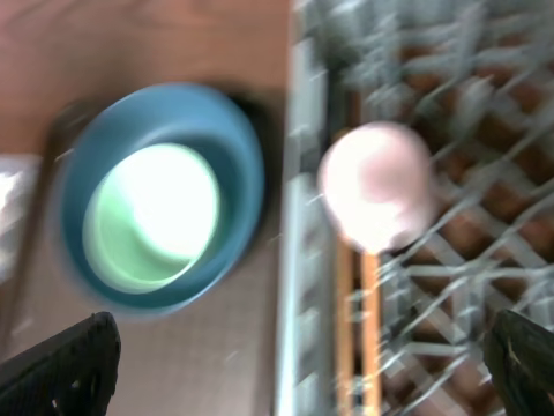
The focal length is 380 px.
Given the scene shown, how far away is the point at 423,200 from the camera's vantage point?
0.208 m

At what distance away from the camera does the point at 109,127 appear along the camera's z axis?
368 millimetres

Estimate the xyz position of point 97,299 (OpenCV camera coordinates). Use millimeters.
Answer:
(-150, 77, 322)

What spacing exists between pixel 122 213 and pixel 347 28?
0.258m

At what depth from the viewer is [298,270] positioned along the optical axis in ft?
0.722

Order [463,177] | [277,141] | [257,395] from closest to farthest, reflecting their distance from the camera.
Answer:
[463,177] < [257,395] < [277,141]

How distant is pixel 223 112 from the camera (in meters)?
0.326

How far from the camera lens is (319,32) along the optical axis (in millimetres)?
274

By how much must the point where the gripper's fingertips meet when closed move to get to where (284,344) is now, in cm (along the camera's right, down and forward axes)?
(0.0, 4.3, 11.7)

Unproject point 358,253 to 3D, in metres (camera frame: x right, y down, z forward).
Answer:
(0.066, 0.037, 0.299)

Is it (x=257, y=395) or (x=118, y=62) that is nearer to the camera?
(x=257, y=395)

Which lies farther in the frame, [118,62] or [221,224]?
[118,62]

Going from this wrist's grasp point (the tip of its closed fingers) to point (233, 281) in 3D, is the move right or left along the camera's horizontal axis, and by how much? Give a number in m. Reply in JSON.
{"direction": "left", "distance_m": 0.043}

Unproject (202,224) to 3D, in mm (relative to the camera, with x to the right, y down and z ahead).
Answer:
(-67, 15, 349)

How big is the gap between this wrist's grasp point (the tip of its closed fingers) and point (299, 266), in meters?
0.127

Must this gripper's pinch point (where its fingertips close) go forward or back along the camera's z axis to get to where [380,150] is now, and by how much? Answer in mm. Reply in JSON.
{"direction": "forward", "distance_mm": 113}

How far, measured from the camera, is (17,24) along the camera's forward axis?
51.4cm

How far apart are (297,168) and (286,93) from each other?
5.97 inches

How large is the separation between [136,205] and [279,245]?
0.477 ft

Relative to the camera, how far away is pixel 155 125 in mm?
377

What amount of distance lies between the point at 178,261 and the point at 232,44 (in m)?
0.229

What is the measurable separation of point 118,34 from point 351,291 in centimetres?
40.0

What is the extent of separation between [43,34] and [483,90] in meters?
0.525

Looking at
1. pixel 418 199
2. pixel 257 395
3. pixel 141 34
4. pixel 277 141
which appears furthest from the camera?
pixel 141 34

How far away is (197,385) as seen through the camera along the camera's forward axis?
0.327 metres

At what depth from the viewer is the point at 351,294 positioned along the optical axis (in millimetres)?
285
